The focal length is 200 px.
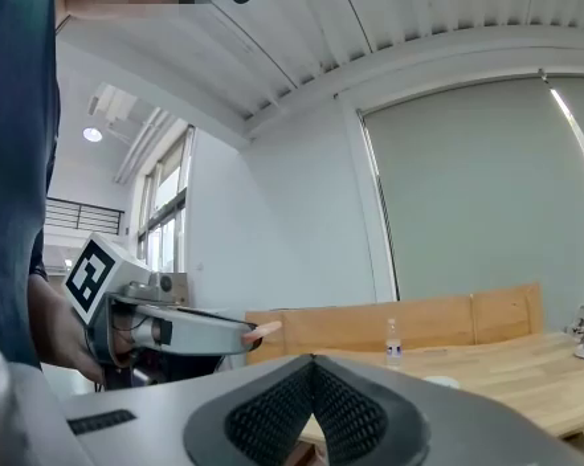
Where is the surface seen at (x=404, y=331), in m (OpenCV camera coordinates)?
(0.621, 0.542, 0.915)

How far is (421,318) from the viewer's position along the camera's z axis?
0.882 m

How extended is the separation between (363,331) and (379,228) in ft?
2.160

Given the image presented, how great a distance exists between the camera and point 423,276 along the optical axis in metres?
1.109

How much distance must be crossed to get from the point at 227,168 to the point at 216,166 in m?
0.270

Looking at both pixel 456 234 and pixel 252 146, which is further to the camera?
pixel 252 146

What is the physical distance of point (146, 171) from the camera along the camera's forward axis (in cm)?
574.0

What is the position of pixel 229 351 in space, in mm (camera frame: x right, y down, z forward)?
(-54, 95, 145)

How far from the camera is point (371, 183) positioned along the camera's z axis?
1.304m

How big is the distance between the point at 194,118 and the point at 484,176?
97.88 inches

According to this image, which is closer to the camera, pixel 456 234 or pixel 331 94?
pixel 456 234

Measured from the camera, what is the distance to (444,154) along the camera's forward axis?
3.855 feet

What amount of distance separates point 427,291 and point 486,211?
2.234 ft

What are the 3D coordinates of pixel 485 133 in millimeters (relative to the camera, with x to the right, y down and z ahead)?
(1365, -801, 1016)

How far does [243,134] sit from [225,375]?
2.364 m

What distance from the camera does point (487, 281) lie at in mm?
870

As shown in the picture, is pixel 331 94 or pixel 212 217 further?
pixel 212 217

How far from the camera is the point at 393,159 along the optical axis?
54.45 inches

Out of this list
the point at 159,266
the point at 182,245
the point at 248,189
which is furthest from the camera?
the point at 159,266

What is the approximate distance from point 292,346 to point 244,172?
1.734m

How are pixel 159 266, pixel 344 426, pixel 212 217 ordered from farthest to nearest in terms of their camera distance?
pixel 159 266, pixel 212 217, pixel 344 426

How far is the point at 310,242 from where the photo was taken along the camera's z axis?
1.486 m

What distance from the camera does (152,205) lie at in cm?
499.6
